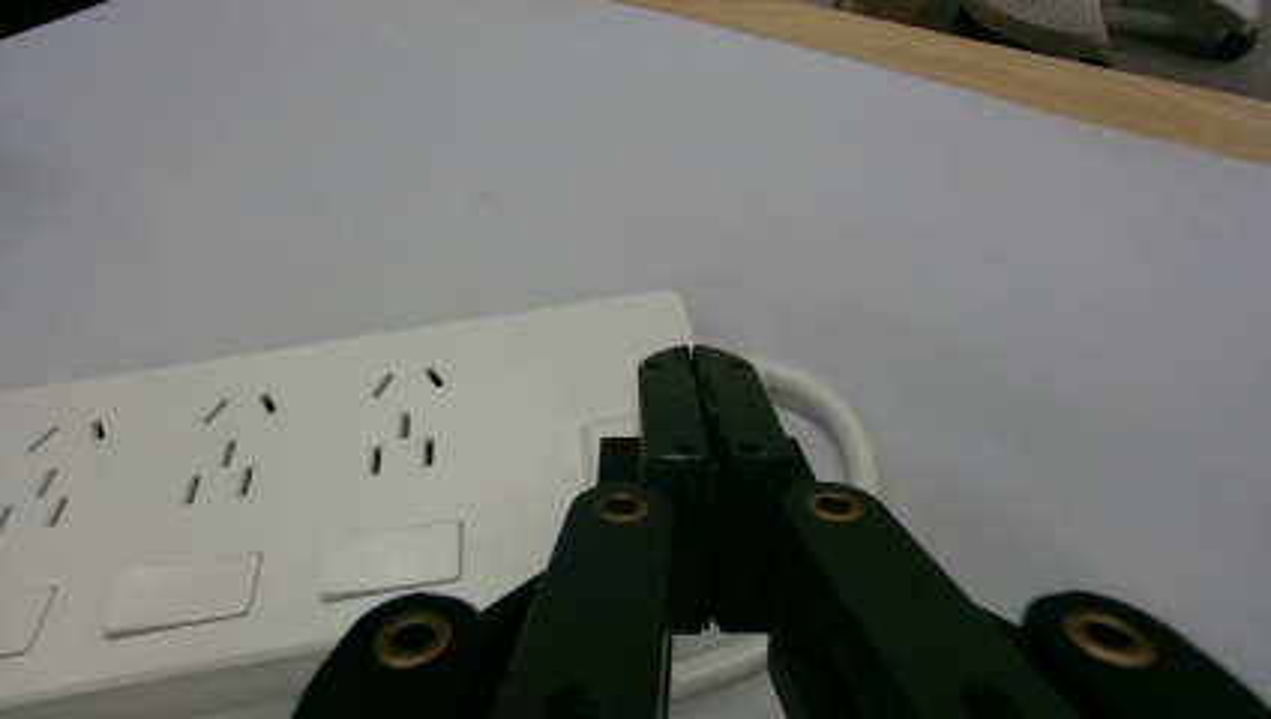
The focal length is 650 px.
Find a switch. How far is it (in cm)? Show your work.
Pixel: (376, 561)
Edge pixels: (323, 571), (459, 549)
Size in pixels = sqrt((459 - 323)^2 + (571 - 549)^2) = 138 px
Real size: about 2.9 cm
Depth = focal length * real size / size in pixels = 650 * 2.9 / 138 = 13.7 cm
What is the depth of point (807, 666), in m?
0.07
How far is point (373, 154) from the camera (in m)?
0.28
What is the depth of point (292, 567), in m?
0.14
